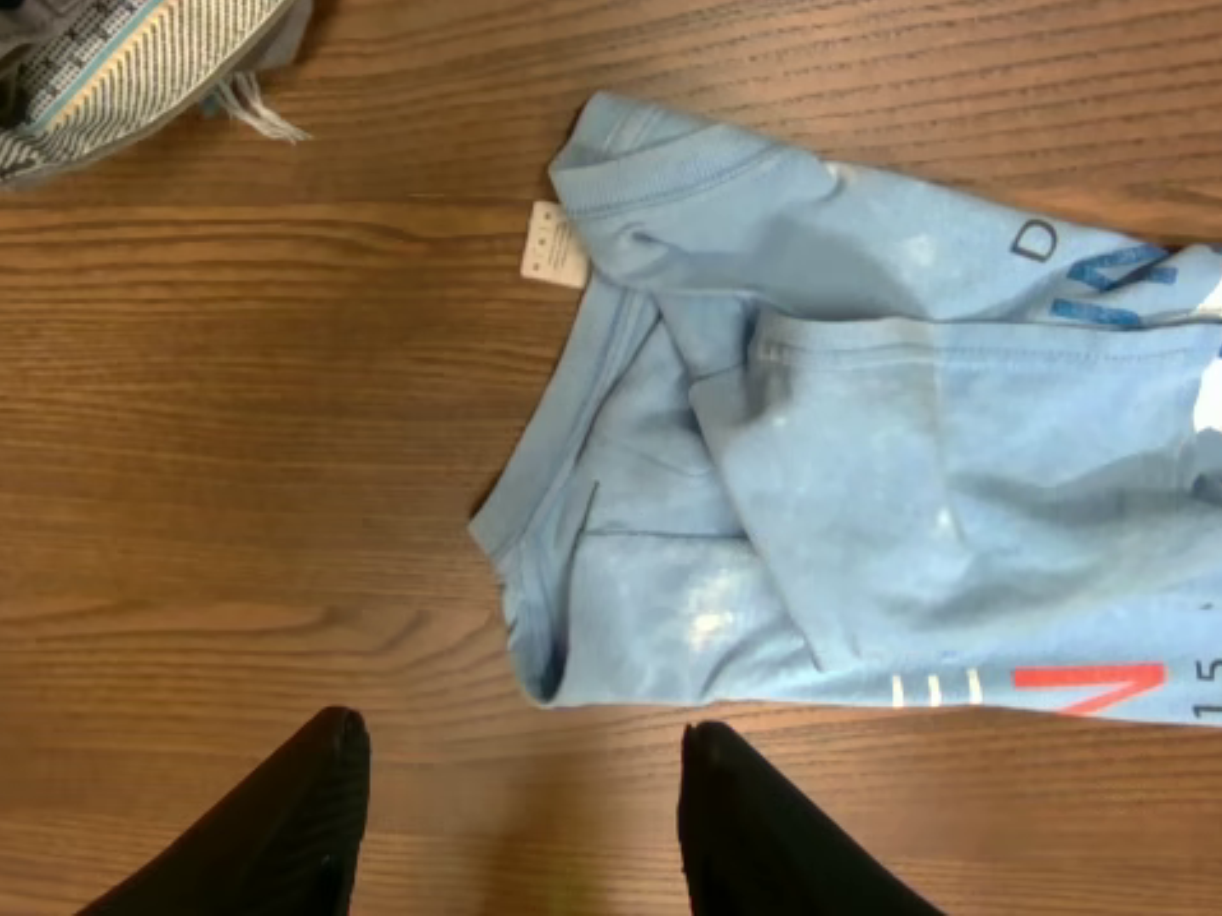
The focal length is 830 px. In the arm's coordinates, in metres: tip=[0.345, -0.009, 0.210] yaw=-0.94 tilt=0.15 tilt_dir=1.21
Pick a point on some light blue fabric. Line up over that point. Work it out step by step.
Light blue fabric: at (924, 470)
Spot straight below the gripper: (576, 357)
Offset right in the image: about 0.129 m
Offset up in the image: about -0.039 m
Image right, in the arm's axes = (cos(yaw), sin(yaw)) = (cos(-0.94), sin(-0.94)) = (0.590, -0.808)
Image up, in the arm's axes = (-sin(yaw), cos(yaw)) = (0.808, 0.590)
Move = offset right * image right + offset up * image up = 0.129 * (0.590, -0.808) + (-0.039) * (0.808, 0.590) = (0.045, -0.127) m
New position = tip + move = (0.345, -0.009) + (0.045, -0.127) = (0.390, -0.136) m
Length of the move = sqrt(0.045^2 + (-0.127)^2) = 0.135 m
Lined up already (within 0.02 m)? 0.135 >= 0.02, so no
